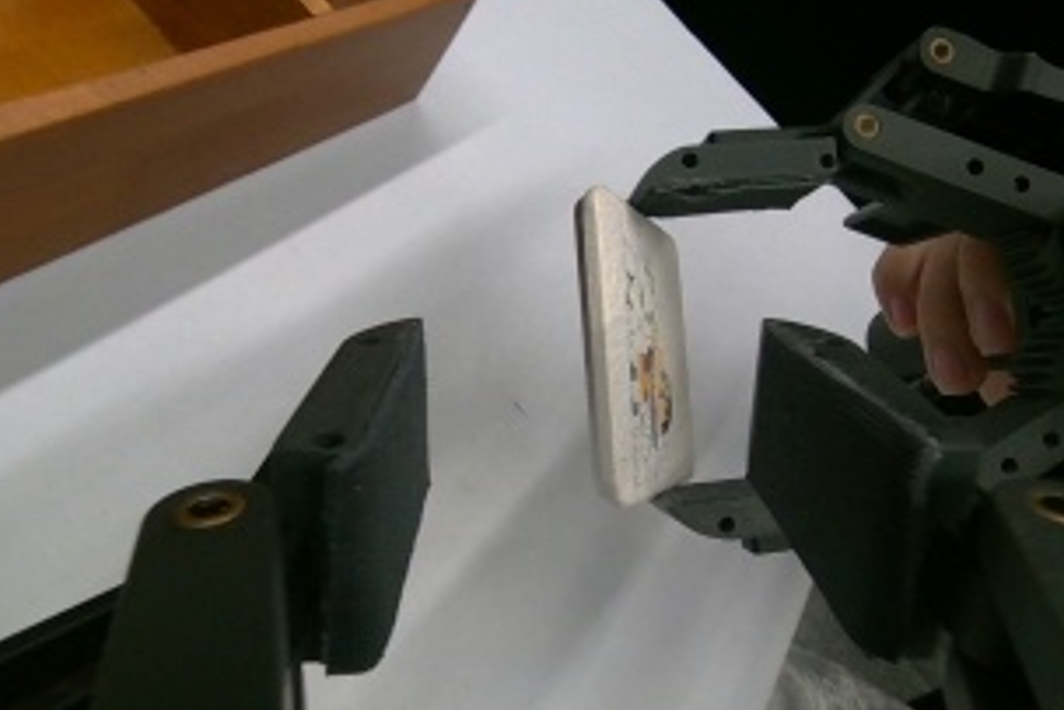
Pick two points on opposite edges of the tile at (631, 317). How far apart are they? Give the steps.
Actual size: about 5.8 cm
Endpoints: (623, 202), (646, 501)
Size in the image = sqrt((646 - 623)^2 + (501 - 202)^2) = 300 px
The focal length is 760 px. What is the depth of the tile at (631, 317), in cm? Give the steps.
Distance = focal length * actual size / size in the image = 760 * 5.8 / 300 = 14.7 cm
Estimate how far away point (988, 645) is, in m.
0.07
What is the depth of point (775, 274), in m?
0.36
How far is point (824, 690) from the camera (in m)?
0.32
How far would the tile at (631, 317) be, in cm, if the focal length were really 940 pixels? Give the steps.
Distance = focal length * actual size / size in the image = 940 * 5.8 / 300 = 18.2 cm
